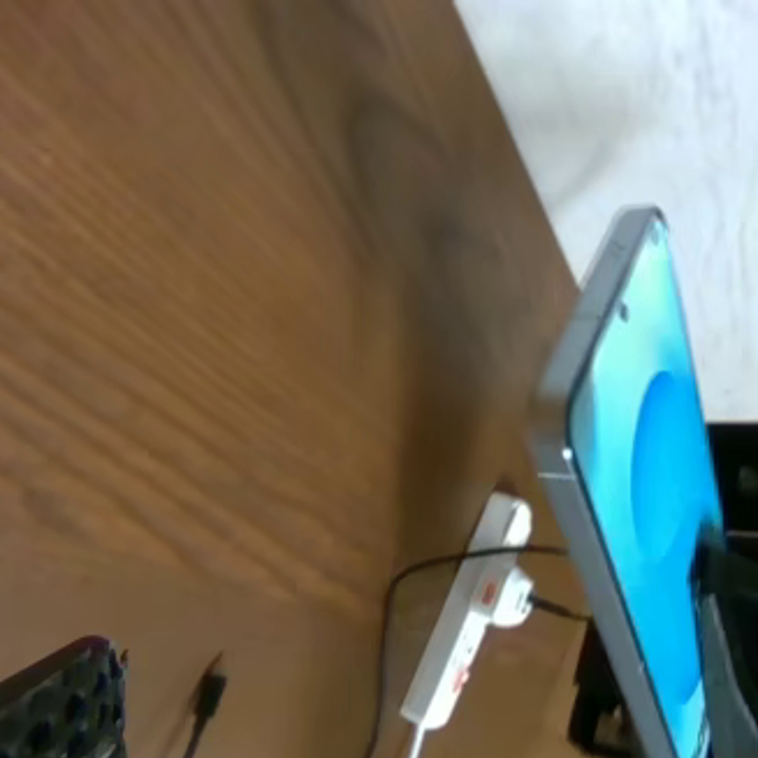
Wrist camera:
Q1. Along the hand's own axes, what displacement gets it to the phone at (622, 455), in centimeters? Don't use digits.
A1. Right by three centimetres / up by zero centimetres / forward by five centimetres

